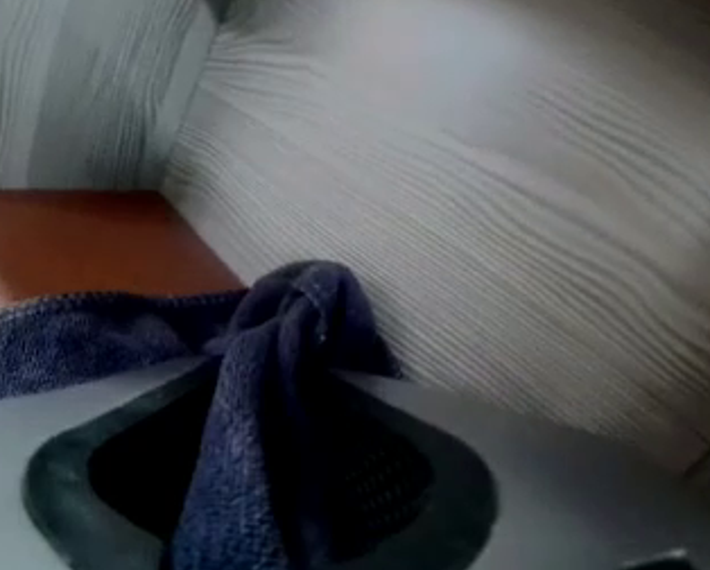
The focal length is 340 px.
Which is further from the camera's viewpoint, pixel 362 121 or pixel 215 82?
pixel 215 82

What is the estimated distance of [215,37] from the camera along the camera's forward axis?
0.153 meters

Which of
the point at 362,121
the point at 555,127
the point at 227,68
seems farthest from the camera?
the point at 227,68

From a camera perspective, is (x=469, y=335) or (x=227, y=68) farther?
(x=227, y=68)

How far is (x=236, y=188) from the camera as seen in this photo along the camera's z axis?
16.8 centimetres

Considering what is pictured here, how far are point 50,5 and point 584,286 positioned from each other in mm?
234

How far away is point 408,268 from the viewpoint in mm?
136

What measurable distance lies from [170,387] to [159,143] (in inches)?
6.47

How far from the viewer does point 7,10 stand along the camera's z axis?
0.204 feet

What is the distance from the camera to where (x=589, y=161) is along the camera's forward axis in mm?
101

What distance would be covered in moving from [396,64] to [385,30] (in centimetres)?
1.6

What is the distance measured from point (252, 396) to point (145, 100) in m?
0.168

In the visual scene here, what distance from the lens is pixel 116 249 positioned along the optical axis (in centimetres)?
14.0

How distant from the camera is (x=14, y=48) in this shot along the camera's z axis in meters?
0.075

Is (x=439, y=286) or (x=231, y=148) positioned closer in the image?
(x=439, y=286)

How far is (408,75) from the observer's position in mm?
118

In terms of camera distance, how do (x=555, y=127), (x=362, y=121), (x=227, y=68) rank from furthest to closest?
(x=227, y=68)
(x=362, y=121)
(x=555, y=127)

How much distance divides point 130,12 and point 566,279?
216 millimetres

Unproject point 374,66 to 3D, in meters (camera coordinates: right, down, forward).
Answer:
(0.011, -0.087, 0.123)

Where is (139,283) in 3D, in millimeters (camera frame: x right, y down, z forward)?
(-95, 3, 136)

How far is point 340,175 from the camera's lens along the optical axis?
0.461 feet

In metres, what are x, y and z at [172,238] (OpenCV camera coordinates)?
(-0.100, -0.023, 0.171)

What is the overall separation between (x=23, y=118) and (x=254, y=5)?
135mm
